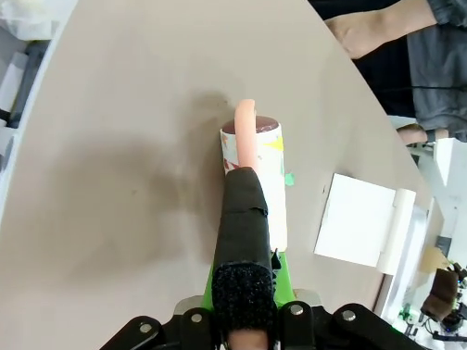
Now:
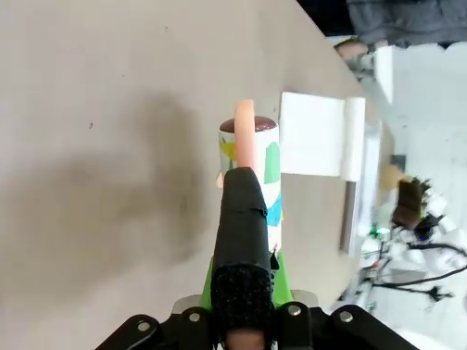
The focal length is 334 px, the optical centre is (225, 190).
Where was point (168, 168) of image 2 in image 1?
[201, 238]
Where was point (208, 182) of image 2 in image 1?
hidden
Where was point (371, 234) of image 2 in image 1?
[400, 315]
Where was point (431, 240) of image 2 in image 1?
[457, 332]
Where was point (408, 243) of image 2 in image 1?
[434, 332]
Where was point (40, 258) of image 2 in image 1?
[55, 305]
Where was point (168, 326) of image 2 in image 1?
on the gripper
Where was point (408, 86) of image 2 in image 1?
[464, 168]
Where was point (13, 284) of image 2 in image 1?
[24, 322]
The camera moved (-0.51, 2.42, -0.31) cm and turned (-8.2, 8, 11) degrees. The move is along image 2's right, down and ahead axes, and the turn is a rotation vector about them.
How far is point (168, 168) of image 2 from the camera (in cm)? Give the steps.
In image 1: (201, 238)
Lens distortion: small
With the camera's turn undone = (201, 238) rotated by (8.2, -8, -11) degrees = (159, 199)
Disparity in y = 199 - 168 = 31 px
Pixels from centre = 199 - 190 = 9 px
Depth = (focal length * move down - pixels from centre * move ahead) / disparity = (334 * 2.42 - 9 * (-0.31)) / 31 = (808.28 - (-2.79)) / 31 = 811.07 / 31 = 26.2 cm
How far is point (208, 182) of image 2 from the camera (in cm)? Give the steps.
In image 1: hidden, so can't triangulate
Depth by eye ~ 29.8 cm
